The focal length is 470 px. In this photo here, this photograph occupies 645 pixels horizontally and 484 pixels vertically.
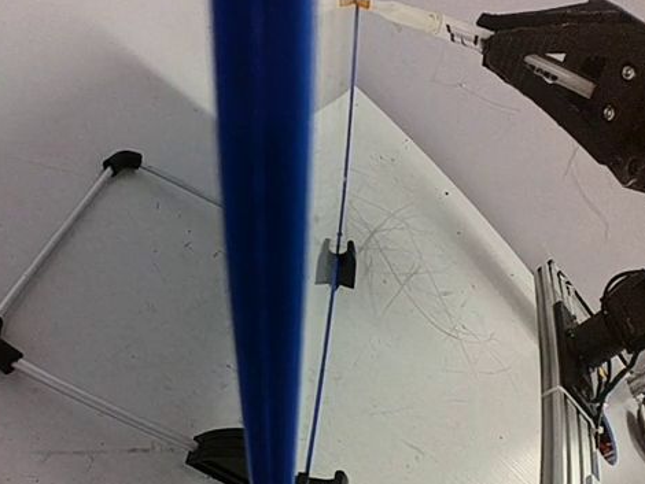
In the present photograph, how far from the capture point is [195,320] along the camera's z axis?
23.4cm

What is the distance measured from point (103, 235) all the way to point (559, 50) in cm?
23.6

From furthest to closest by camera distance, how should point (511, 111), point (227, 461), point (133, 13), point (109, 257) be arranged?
point (511, 111), point (133, 13), point (109, 257), point (227, 461)

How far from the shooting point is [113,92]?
0.30 meters

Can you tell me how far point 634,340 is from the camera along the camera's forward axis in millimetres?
473

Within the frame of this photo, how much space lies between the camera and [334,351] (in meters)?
0.29

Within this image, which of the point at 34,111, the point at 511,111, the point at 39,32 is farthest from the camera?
the point at 511,111

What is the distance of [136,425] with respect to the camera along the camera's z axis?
17.7 cm

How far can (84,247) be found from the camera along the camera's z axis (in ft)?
0.70

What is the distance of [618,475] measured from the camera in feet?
1.53

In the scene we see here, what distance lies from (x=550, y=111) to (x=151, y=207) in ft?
0.72

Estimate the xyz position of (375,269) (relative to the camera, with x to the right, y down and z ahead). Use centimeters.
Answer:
(4.4, 2.3, 38.5)

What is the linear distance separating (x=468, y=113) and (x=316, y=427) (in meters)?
0.56

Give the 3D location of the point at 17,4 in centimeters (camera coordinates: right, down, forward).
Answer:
(-24.4, -20.0, 29.2)

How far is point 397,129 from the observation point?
0.67 meters

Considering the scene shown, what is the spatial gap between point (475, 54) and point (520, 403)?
0.48 meters

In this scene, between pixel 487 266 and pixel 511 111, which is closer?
pixel 487 266

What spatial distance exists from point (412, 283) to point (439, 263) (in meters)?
0.08

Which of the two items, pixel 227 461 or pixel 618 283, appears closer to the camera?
pixel 227 461

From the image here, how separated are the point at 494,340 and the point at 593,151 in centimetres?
30.2

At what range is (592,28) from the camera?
0.16m

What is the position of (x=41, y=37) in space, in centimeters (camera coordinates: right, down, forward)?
(-21.0, -16.1, 28.9)

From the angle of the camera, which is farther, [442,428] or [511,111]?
[511,111]
